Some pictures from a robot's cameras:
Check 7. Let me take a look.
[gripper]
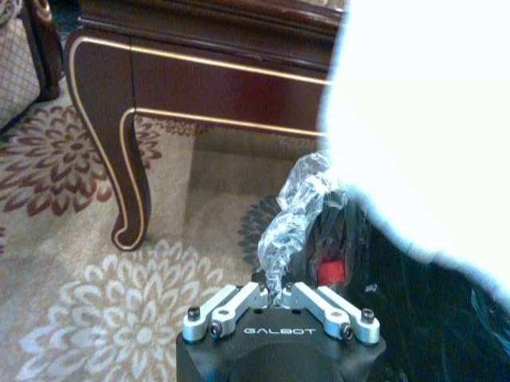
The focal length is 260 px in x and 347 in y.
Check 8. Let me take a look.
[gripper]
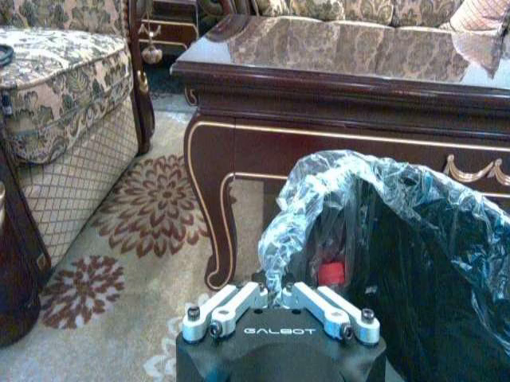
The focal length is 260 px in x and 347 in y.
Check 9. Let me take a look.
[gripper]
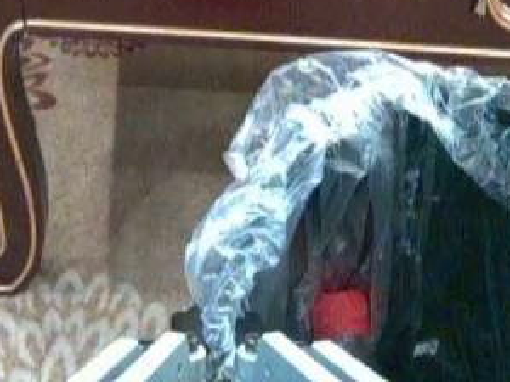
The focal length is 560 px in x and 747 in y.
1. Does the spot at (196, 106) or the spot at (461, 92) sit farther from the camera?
spot at (196, 106)
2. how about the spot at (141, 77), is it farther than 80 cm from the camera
Yes.
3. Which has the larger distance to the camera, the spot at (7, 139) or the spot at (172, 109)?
spot at (172, 109)
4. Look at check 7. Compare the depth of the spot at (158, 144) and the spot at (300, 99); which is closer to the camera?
spot at (300, 99)
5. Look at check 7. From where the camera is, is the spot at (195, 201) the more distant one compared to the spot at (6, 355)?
Yes.
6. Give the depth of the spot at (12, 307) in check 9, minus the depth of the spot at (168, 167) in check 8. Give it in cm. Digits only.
-53.8
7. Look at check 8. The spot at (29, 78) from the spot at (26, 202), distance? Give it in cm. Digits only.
22.6
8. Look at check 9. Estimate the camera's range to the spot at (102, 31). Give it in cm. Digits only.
58.2
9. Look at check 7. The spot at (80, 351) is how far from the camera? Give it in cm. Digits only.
52.5
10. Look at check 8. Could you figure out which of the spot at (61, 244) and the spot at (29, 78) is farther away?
spot at (61, 244)
